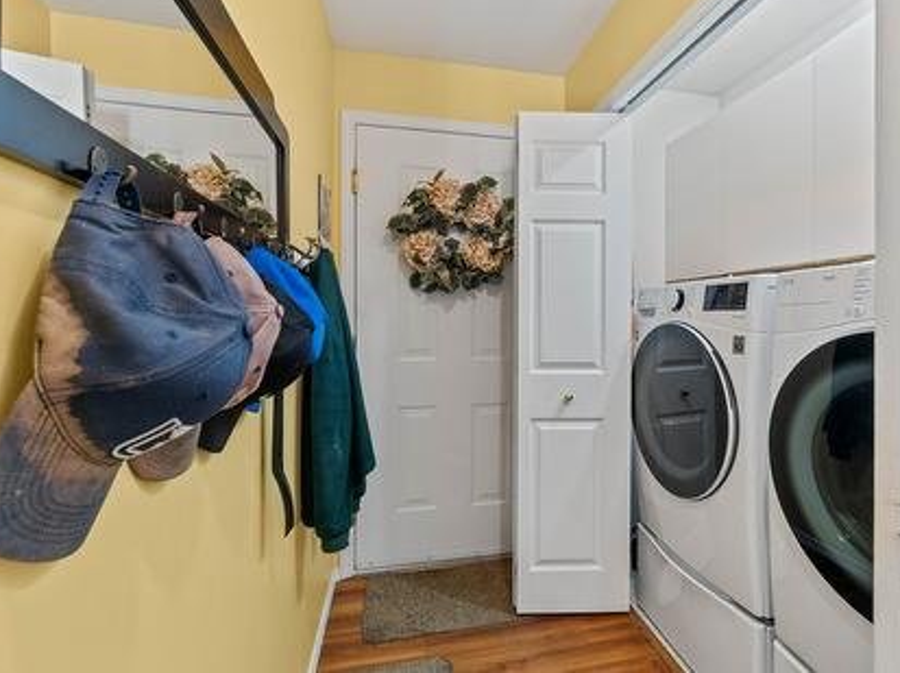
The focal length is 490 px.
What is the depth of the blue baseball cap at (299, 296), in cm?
81.7
